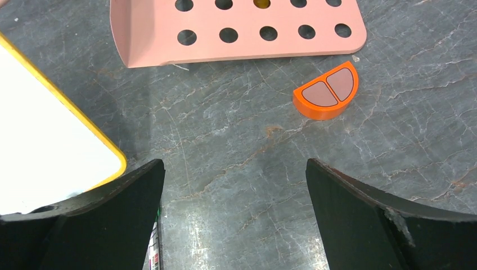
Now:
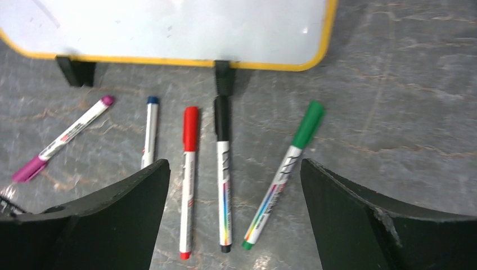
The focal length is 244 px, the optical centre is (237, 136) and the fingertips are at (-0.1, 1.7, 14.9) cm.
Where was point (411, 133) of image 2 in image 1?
[215, 164]
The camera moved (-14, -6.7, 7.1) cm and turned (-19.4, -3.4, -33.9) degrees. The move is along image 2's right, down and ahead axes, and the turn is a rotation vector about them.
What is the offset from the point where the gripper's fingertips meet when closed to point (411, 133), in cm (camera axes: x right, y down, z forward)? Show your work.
Match in image 1: (215, 164)
Lens distortion: small
Corrected for the turn = (215, 164) rotated by (19.4, 3.4, 33.9) degrees = (241, 72)
Shift in x = 241 − 411 = -170 px
Pixels from centre = 241 − 237 = 4 px
Depth = (focal length × move right − pixels from centre × move ahead) / shift = (244 × (-14) − 4 × 7.1) / (-170) = (-3416 − 28.4) / (-170) = -3444.4 / (-170) = 20.3 cm
Right of the camera ≈ 14.7 cm
Down from the camera ≈ -0.3 cm
Offset = (right, down, depth) − fingertips = (14.7, -0.3, 20.3) − (-0.1, 1.7, 14.9) = (14.8, -2.0, 5.4) cm
If I closed now, would that point be between the fingertips? no
